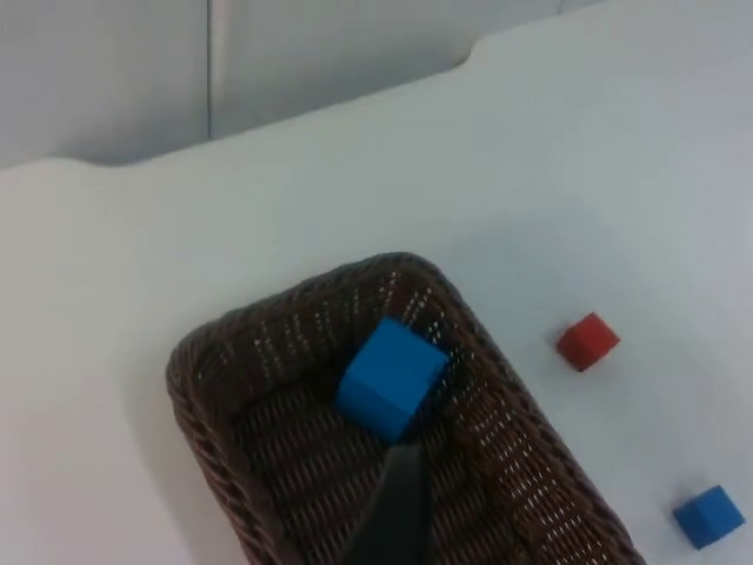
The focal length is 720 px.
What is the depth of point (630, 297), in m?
0.59
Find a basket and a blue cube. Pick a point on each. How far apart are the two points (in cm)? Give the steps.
Basket: at (224, 353), depth ≈ 42.3 cm
Blue cube: at (392, 378), depth ≈ 43.3 cm
Gap in the image plane ≈ 10.0 cm
Depth gap = 43.3 − 42.3 = 1.0 cm
Straight-line distance = √(gap in the image plane² + depth gap²) = √(10.0² + 1.0²) = 10.0 cm
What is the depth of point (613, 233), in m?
0.62
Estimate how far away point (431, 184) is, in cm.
61.6
